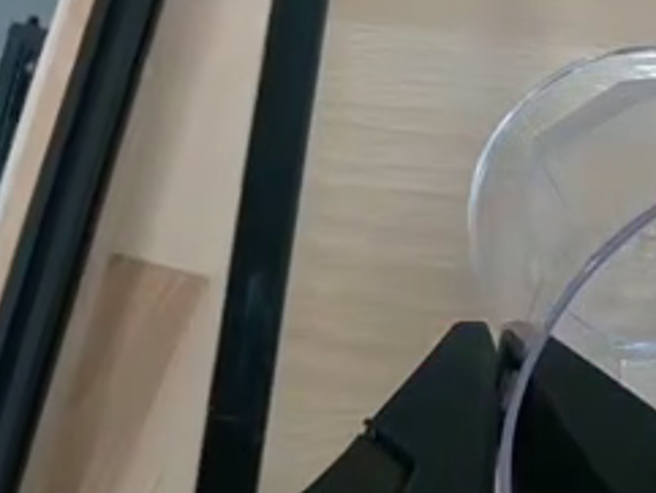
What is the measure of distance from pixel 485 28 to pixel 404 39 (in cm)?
1.9

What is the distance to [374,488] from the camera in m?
0.066

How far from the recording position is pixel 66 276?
34.5 centimetres

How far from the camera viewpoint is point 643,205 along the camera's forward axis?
18.0 cm

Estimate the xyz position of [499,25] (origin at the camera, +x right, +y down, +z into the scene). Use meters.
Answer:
(0.040, -0.051, 0.198)

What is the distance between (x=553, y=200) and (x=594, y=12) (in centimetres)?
4.6

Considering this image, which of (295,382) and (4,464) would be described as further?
(4,464)

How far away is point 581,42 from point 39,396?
0.804 ft

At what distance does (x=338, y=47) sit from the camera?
0.200 meters

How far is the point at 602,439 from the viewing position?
7.2 cm

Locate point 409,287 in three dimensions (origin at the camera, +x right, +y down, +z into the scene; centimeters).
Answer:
(1.8, 0.9, 19.1)

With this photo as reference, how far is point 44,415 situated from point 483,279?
0.711 feet

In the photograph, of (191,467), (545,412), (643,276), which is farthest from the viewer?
(191,467)

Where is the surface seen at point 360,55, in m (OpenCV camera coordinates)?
(0.008, -0.044, 0.200)

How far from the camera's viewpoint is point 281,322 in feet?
0.593

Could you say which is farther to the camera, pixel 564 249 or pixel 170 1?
pixel 170 1

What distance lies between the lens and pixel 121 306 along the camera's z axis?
349mm

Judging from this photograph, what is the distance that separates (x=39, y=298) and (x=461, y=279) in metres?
0.204

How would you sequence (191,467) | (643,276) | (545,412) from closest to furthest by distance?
1. (545,412)
2. (643,276)
3. (191,467)

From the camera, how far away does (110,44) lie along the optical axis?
13.94 inches

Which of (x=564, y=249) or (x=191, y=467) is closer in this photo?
(x=564, y=249)

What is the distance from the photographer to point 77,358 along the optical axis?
34.8 cm

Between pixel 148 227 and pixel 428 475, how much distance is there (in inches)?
11.67
